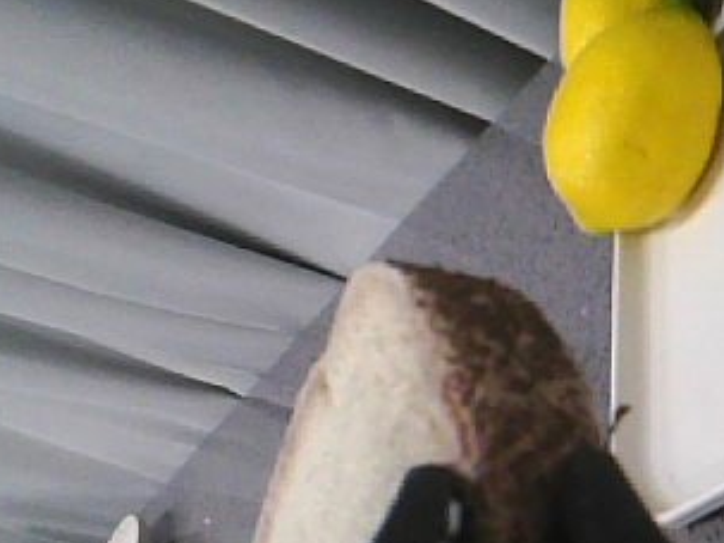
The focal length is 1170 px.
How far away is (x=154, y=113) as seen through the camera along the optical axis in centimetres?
72.2

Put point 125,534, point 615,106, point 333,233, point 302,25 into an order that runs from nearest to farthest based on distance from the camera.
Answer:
point 615,106 → point 302,25 → point 333,233 → point 125,534

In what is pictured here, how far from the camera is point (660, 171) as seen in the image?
41.4 centimetres

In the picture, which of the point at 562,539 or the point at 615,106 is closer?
the point at 562,539

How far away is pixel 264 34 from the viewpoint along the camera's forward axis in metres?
0.698

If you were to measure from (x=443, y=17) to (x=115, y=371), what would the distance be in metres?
0.475

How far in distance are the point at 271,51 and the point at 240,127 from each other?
0.054 meters

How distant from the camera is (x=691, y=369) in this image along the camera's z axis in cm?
40.2

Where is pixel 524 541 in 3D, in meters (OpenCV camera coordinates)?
(0.015, 0.024, 0.106)

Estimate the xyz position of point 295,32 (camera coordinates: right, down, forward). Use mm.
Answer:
(-37, -133, 661)

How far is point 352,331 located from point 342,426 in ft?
0.042

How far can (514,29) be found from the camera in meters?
0.657

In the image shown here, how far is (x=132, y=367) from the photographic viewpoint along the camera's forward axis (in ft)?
3.309

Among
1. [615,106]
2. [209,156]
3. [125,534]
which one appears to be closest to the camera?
[615,106]

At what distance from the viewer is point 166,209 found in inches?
33.41

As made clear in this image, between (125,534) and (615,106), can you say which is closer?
(615,106)

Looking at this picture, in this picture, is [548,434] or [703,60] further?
[703,60]

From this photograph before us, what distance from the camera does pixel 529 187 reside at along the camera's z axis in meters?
0.607

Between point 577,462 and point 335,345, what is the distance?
0.058 meters

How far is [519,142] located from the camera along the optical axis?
644mm

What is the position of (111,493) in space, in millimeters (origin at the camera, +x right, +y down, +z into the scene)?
(-242, 216, 1201)

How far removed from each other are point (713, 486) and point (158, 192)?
0.560 metres

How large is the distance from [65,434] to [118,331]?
205 millimetres
